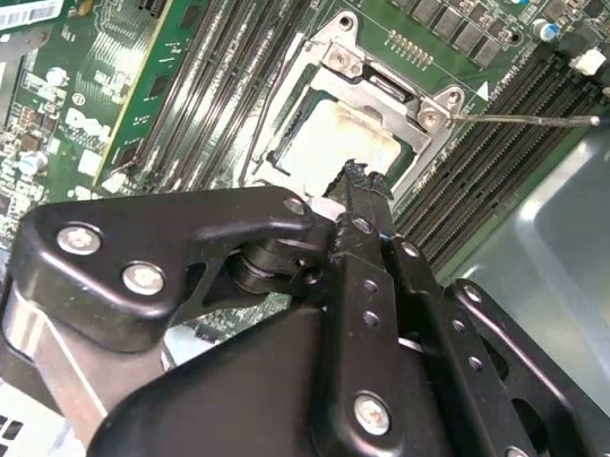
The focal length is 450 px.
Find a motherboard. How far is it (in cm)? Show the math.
Location: (194, 70)
Edge pixels: (1, 113), (603, 113)
Size in pixels = 603 - 1 = 602 px
Actual size ≈ 26.4 cm
Distance = focal length * actual size / size in pixels = 450 * 26.4 / 602 = 19.7 cm
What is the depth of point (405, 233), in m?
0.229
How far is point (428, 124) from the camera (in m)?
0.194
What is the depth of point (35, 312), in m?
0.067
